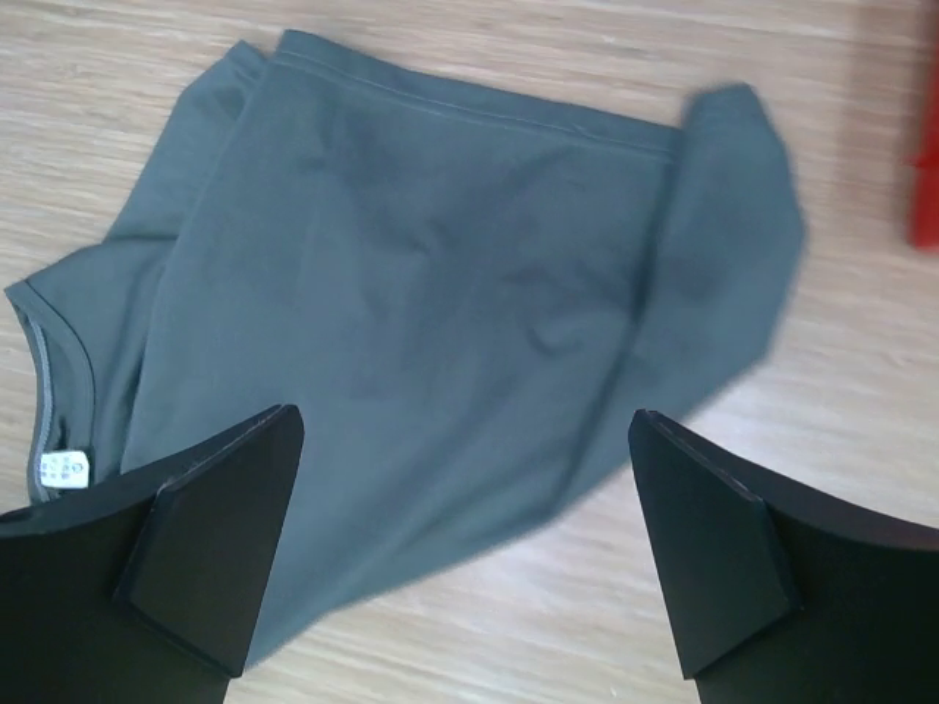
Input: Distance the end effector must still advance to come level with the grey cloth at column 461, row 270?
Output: The grey cloth at column 461, row 270: 16.4 cm.
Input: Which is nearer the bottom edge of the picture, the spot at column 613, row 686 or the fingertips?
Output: The spot at column 613, row 686 is nearer the bottom of the picture than the fingertips.
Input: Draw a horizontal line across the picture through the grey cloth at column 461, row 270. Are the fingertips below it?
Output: Yes.
